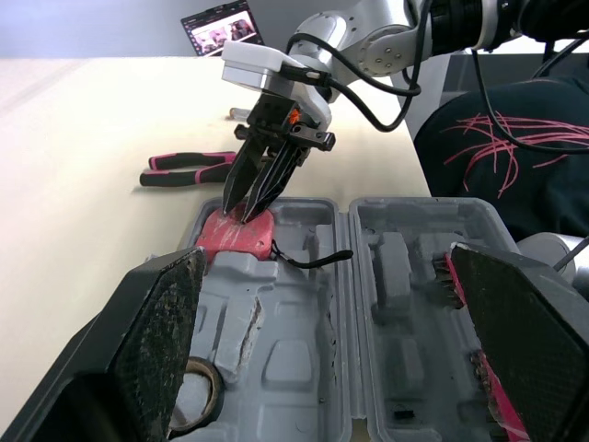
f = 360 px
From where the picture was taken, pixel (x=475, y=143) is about 51.5 centimetres away.
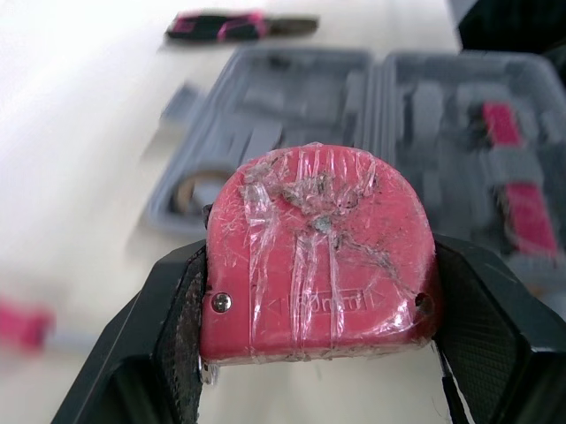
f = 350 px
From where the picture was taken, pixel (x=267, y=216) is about 8.9 centimetres away.
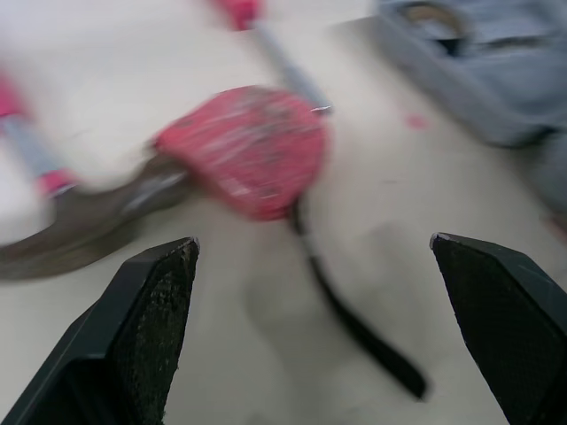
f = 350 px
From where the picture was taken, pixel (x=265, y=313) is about 10.8 centimetres away.
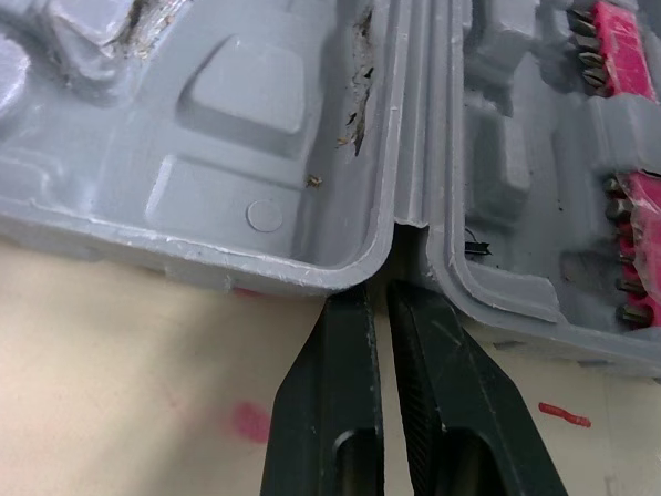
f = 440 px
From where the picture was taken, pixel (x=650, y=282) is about 10.9 centimetres away.
